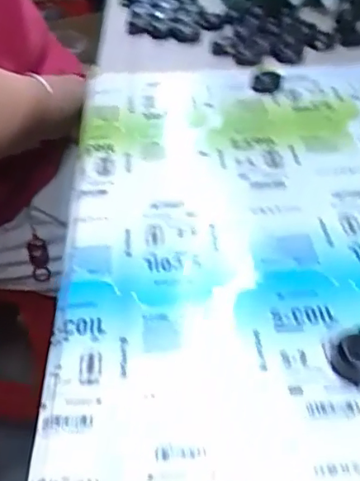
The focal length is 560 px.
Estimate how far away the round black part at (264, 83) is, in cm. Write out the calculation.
Edge pixels: (251, 82), (280, 82)
Physical size ~ 2.8 cm
Size in the image = 280 - 251 = 29 px
Distance = focal length * physical size / size in the image = 560 * 2.8 / 29 = 54.1 cm
